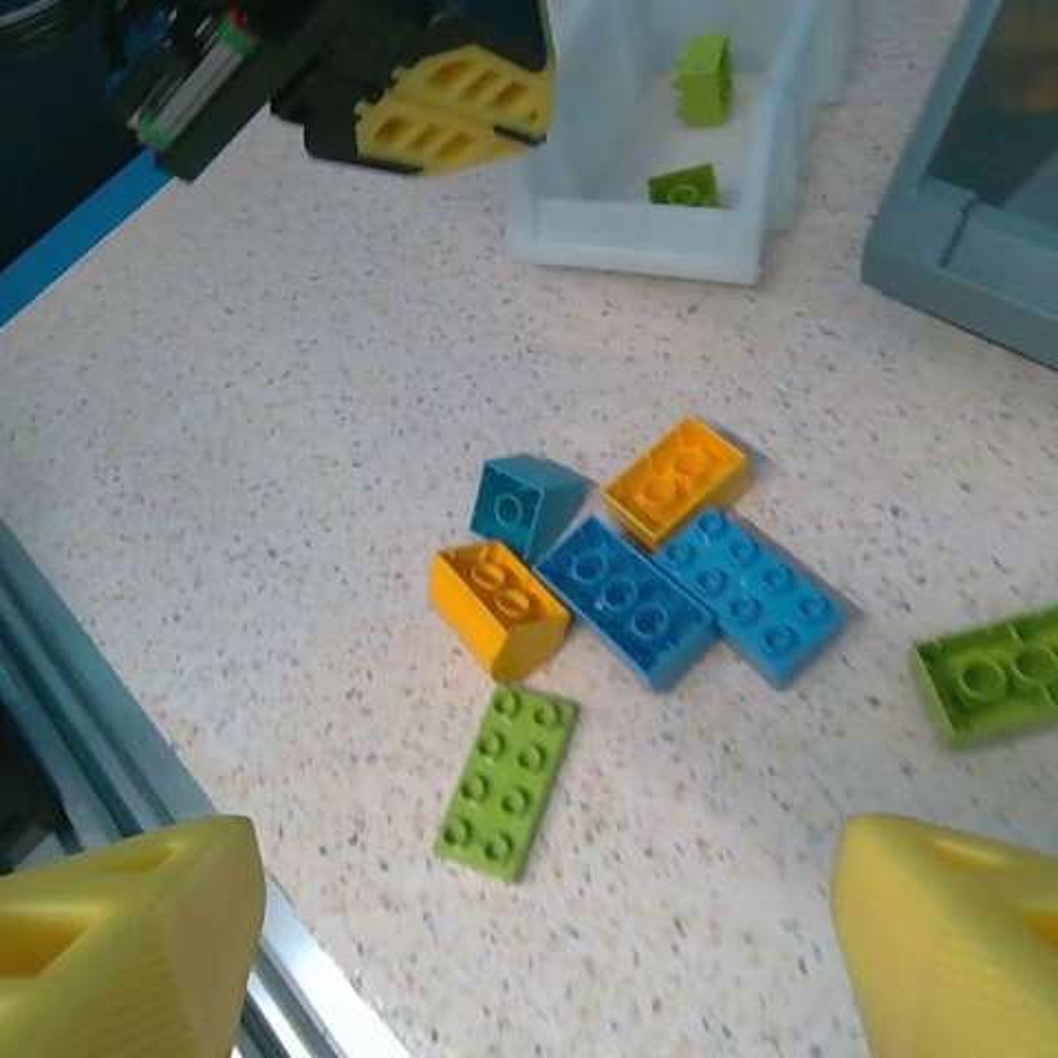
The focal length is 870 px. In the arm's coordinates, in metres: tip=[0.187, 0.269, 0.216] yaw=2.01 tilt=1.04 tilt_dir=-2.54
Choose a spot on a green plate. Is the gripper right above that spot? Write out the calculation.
Green plate: pixel (510, 776)
Where the gripper would land: (730, 997)
Offset right in the image ≈ -0.067 m
Offset up in the image ≈ 0.070 m
Image right, in the arm's axes = (cos(yaw), sin(yaw)) = (cos(2.01), sin(2.01)) = (-0.425, 0.905)
Image up, in the arm's axes = (-sin(yaw), cos(yaw)) = (-0.905, -0.425)
Move = offset right * image right + offset up * image up = -0.067 * (-0.425, 0.905) + 0.070 * (-0.905, -0.425) = (-0.035, -0.090) m
New position = tip + move = (0.187, 0.269) + (-0.035, -0.090) = (0.152, 0.179) m
Distance to move = sqrt((-0.035)^2 + (-0.090)^2) = 0.097 m
Lined up (within 0.02 m)? 0.097 >= 0.02, so no
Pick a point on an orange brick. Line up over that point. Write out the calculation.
Orange brick: pixel (501, 607)
Where the gripper would land: (730, 997)
Offset right in the image ≈ -0.064 m
Offset up in the image ≈ 0.126 m
Image right, in the arm's axes = (cos(yaw), sin(yaw)) = (cos(2.01), sin(2.01)) = (-0.425, 0.905)
Image up, in the arm's axes = (-sin(yaw), cos(yaw)) = (-0.905, -0.425)
Move = offset right * image right + offset up * image up = -0.064 * (-0.425, 0.905) + 0.126 * (-0.905, -0.425) = (-0.087, -0.111) m
New position = tip + move = (0.187, 0.269) + (-0.087, -0.111) = (0.100, 0.158) m
Distance to move = sqrt((-0.087)^2 + (-0.111)^2) = 0.141 m
Already lined up (within 0.02 m)? 0.141 >= 0.02, so no
